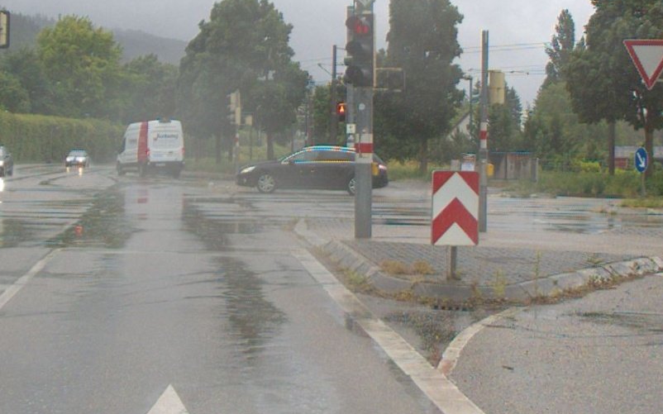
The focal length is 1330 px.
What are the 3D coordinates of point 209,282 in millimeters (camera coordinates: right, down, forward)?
(-1319, 777, 14384)

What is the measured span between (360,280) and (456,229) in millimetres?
1224

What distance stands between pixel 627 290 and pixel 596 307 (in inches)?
56.5

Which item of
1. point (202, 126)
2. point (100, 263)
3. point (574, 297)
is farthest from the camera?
point (202, 126)

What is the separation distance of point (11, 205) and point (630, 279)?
1733cm

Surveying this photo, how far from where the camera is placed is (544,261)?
16.6m

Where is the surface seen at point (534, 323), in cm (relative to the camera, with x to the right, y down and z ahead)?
(178, 98, 1209)

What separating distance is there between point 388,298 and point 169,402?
651cm

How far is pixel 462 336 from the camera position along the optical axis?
428 inches

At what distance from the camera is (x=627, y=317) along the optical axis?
13.3 m

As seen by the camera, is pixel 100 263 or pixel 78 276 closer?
pixel 78 276

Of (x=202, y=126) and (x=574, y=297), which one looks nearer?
(x=574, y=297)

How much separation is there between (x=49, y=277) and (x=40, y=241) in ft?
14.9

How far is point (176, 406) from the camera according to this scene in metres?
7.67

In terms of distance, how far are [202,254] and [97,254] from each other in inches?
55.4

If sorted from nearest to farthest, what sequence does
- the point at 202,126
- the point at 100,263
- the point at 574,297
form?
the point at 574,297 → the point at 100,263 → the point at 202,126

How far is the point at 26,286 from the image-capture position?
44.3ft

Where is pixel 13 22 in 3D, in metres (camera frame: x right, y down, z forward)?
(-12.02, -6.65, 49.52)

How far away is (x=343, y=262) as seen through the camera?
54.7 feet

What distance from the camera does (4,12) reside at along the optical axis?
49150 millimetres

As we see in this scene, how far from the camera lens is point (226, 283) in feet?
47.1

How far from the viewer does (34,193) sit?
3751 cm
